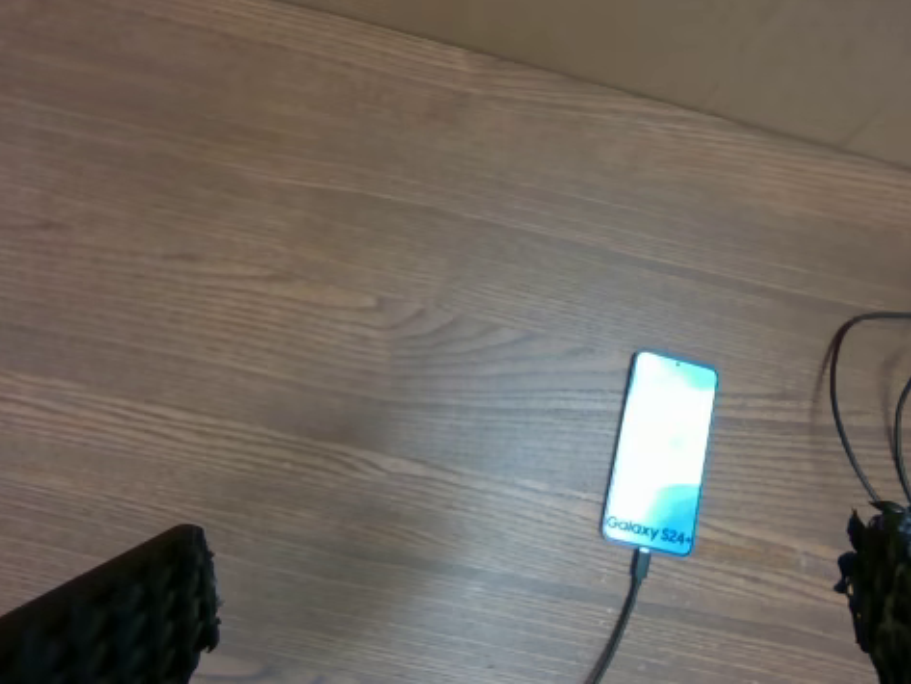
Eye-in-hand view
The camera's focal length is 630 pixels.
Distance from the jaw tips to the phone along the approach axis?
A) 32.4 centimeters
B) 22.7 centimeters
Answer:
A
Do I correct left or right to get aligned with the phone?
A) right
B) left
Answer:
A
